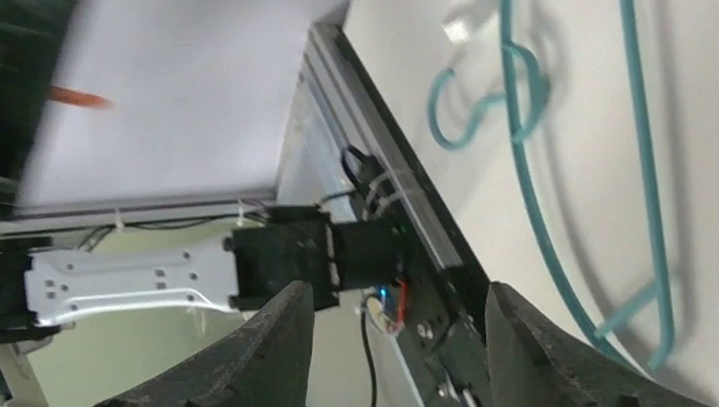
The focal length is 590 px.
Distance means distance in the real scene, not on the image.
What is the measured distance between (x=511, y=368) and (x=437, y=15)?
40.1cm

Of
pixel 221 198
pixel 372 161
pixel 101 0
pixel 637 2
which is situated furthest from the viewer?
pixel 221 198

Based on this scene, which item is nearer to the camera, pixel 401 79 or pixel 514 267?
pixel 514 267

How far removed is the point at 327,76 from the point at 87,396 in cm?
69.2

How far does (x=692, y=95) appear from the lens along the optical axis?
0.272m

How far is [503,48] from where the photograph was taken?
0.373 m

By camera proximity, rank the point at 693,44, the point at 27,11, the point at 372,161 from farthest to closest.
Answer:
1. the point at 372,161
2. the point at 693,44
3. the point at 27,11

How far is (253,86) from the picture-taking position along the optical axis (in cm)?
74.7

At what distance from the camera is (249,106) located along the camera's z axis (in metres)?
0.768

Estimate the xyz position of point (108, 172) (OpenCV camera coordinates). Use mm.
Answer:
(-316, -39, 769)

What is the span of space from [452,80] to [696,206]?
226 mm

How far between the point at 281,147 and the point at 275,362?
747mm

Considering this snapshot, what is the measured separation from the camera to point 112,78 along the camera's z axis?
67.7 cm

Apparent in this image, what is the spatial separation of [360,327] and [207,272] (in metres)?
0.227

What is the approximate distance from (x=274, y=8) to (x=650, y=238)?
51.7cm

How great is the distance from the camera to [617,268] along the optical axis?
12.57 inches

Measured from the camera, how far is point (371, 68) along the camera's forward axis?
57.8 cm

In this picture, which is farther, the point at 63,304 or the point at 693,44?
the point at 63,304

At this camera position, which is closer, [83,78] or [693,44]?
[693,44]

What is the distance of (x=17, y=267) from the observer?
19.56 inches

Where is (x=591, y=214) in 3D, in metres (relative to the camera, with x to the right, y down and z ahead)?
(0.136, 0.006, 0.334)

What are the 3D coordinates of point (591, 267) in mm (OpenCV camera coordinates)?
(138, 38, 337)

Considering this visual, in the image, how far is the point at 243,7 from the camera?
66.6 cm
